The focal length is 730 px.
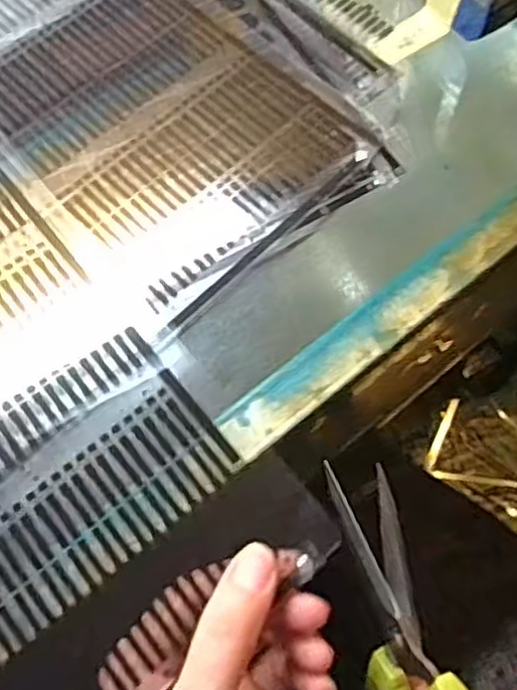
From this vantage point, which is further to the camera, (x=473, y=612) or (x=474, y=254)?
(x=473, y=612)

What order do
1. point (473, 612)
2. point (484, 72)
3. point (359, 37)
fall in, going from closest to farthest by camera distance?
point (359, 37) → point (473, 612) → point (484, 72)

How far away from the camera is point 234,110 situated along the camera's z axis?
0.353m

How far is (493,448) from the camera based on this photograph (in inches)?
43.05

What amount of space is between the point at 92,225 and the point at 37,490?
4.66 inches

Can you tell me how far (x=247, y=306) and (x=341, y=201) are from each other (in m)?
0.069

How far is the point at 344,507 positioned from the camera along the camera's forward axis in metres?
0.298

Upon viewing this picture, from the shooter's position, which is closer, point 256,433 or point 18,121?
point 256,433

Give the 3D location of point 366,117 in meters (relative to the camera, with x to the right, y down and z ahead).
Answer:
(0.053, -0.113, 0.344)

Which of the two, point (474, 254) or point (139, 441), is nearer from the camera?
point (139, 441)

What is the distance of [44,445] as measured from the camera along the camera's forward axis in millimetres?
293

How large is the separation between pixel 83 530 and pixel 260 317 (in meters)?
0.109

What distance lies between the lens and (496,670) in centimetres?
44.4

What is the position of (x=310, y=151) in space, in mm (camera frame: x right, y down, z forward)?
(25, -95, 341)

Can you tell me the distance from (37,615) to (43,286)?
0.432 feet

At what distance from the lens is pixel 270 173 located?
338mm

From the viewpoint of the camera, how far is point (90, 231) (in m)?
0.328

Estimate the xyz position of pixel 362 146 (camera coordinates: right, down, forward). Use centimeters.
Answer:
(5.0, -9.7, 33.9)

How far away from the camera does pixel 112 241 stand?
1.071 ft

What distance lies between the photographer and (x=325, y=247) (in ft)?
1.072

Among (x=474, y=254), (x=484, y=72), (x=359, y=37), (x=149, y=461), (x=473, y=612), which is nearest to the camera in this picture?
(x=149, y=461)

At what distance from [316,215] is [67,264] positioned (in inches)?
4.51

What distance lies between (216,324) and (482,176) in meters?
0.433
